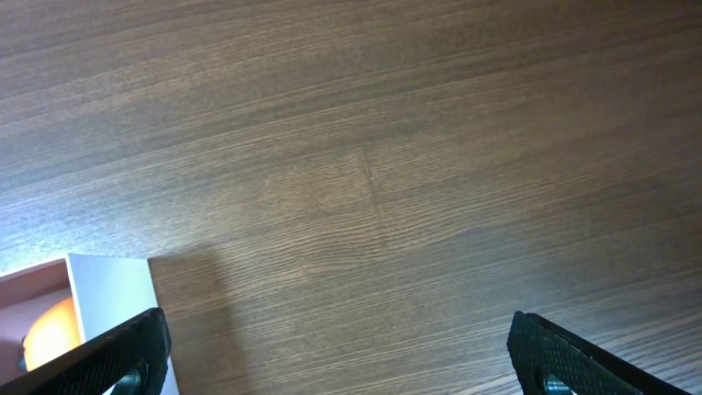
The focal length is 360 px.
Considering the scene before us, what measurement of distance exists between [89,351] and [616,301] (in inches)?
14.59

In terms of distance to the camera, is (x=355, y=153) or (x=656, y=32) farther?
(x=656, y=32)

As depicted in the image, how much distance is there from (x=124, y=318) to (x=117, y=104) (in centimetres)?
20.6

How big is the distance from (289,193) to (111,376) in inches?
9.94

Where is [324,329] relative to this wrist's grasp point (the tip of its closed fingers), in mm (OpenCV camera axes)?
(-19, 76, 200)

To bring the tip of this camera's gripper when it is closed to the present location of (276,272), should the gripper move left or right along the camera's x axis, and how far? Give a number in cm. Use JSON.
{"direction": "left", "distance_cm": 6.0}

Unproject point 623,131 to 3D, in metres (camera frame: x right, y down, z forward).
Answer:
(0.263, -0.062, 0.336)

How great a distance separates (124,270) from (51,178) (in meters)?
0.14

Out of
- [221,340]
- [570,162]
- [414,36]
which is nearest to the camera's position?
[221,340]

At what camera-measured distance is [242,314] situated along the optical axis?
29.8 cm

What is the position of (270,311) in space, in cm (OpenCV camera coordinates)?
(-6.5, 9.6, 29.8)

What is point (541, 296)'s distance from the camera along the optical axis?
11.90 inches

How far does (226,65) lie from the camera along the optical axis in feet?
1.14

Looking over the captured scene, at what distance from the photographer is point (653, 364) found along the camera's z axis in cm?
29.1

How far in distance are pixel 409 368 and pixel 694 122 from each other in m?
0.36

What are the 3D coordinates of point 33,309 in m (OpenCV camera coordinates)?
(-0.261, 0.094, 0.292)

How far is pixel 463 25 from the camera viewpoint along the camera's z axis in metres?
0.36

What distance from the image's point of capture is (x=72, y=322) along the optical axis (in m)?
0.24

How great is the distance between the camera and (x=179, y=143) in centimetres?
33.0

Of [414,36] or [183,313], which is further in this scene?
[414,36]

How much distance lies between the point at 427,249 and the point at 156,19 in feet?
1.15

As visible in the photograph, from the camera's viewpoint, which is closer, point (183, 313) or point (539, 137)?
point (183, 313)

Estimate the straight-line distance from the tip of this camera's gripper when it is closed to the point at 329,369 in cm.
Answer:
22.1

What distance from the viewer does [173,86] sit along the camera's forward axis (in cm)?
34.3

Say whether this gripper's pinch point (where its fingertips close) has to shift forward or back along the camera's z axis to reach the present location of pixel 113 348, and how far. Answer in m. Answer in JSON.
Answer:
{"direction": "back", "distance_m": 0.023}

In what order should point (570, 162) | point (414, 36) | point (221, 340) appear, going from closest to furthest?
1. point (221, 340)
2. point (570, 162)
3. point (414, 36)

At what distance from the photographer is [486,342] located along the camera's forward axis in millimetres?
294
